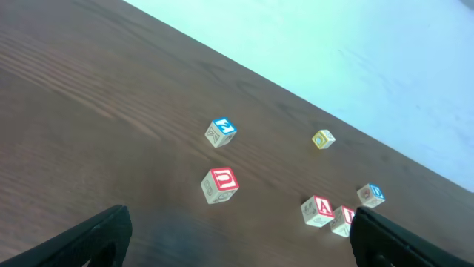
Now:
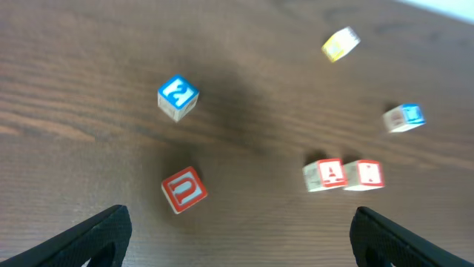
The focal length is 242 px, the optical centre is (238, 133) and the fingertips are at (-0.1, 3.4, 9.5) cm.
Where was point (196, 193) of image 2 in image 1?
[232, 184]
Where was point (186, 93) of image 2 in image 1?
[229, 127]
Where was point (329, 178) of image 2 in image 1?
[322, 209]
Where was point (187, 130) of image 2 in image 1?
[221, 155]
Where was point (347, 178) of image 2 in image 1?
[335, 218]
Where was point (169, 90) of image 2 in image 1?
[219, 123]
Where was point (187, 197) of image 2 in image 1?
[226, 184]
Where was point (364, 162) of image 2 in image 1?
[346, 208]
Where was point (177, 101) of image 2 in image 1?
[223, 130]
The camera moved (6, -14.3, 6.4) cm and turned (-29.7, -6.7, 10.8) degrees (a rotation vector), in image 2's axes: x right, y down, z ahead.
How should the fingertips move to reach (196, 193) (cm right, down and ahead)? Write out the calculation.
In image 1: (232, 184)
Lens distortion: small
Corrected for the turn = (232, 184) rotated by (29.7, 6.7, -10.8) degrees = (259, 53)
Parallax in y = 53 - 193 = -140 px
Pixels from centre = 53 - 133 = -80 px
Depth = (focal length · move down - pixels from centre · move ahead) / parallax = (242 · (-14.3) - (-80) · 6.4) / (-140) = (-3460.6 - (-512)) / (-140) = -2948.6 / (-140) = 21.1 cm
Right of the camera = (x - centre x) · depth / focal length = (196 - 238) · 21.1 / 242 = -3.7 cm
Down from the camera = (y - centre y) · depth / focal length = (193 - 133) · 21.1 / 242 = 5.2 cm
Offset = (right, down, depth) - fingertips = (-3.7, 5.2, 21.1) - (-0.1, 3.4, 9.5) = (-3.6, 1.8, 11.6) cm
If I closed now, would that point be between the fingertips? no
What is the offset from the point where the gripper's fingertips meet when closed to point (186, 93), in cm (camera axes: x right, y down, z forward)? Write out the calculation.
In image 1: (229, 127)
Lens distortion: small
Corrected for the turn = (229, 127) rotated by (29.7, 6.7, -10.8) degrees = (244, -13)
Parallax in y = -13 - 93 = -106 px
Pixels from centre = -13 - 133 = -146 px
Depth = (focal length · move down - pixels from centre · move ahead) / parallax = (242 · (-14.3) - (-146) · 6.4) / (-106) = (-3460.6 - (-934.4)) / (-106) = -2526.2 / (-106) = 23.8 cm
Right of the camera ≈ -5.2 cm
Down from the camera ≈ -4.1 cm
Offset = (right, down, depth) - fingertips = (-5.2, -4.1, 23.8) - (-0.1, 3.4, 9.5) = (-5.1, -7.5, 14.3) cm
If I closed now, would that point be between the fingertips? no
